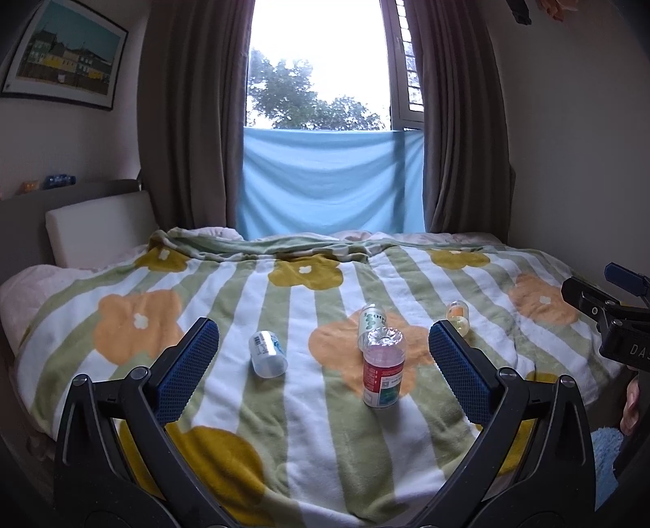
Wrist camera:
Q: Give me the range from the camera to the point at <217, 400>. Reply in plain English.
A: Somewhere near 31.7cm.
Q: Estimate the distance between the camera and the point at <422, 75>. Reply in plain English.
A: Its depth is about 108.0cm.
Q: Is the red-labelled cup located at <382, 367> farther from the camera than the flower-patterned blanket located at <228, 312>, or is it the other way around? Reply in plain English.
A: The flower-patterned blanket is more distant.
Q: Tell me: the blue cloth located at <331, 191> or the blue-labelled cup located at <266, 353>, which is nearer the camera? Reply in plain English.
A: Pretty sure it's the blue-labelled cup.
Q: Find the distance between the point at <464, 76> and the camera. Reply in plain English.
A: About 101.4cm from the camera.
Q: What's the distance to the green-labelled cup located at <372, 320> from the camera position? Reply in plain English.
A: Roughly 47.6cm.
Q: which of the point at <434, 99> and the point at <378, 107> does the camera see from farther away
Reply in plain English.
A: The point at <378, 107> is more distant.
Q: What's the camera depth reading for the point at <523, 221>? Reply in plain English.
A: About 110.0cm from the camera.
